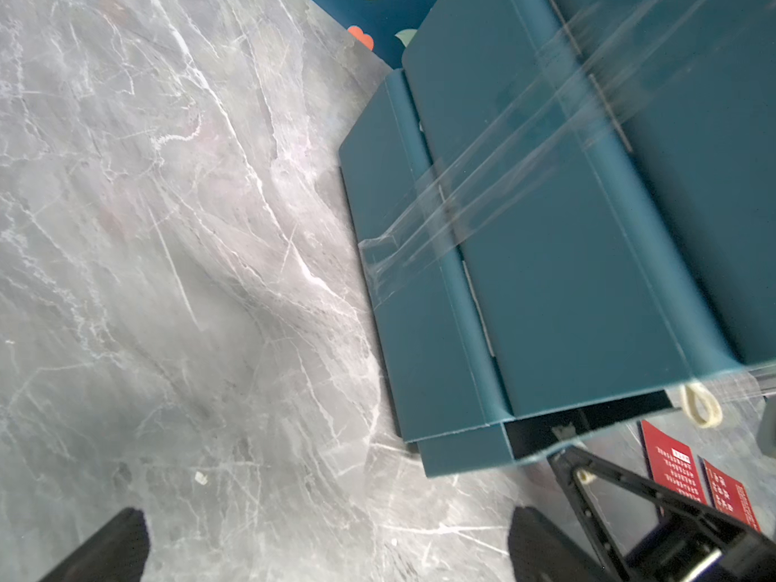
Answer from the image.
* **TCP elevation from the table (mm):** 92
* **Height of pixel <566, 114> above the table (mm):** 144
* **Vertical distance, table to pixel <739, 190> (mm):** 171
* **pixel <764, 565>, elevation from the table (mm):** 115
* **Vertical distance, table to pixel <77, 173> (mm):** 0
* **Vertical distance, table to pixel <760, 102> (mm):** 183
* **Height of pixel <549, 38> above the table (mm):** 149
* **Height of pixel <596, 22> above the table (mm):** 163
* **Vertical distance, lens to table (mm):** 186
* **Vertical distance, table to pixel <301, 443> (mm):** 0
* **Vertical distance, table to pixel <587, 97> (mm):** 152
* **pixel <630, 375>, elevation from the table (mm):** 129
